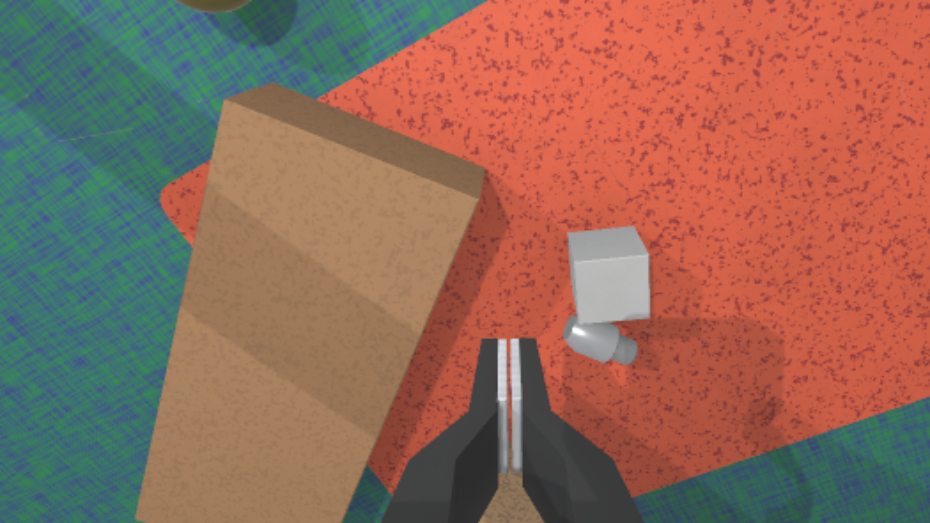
From the viewpoint of this photo, the block located at 610,275 is 9.1 inches away.
Compared with the jaws, the block located at 610,275 is off to the right.
Laterally, the box located at 298,312 lies away from the gripper tips by 3.5 inches to the left.
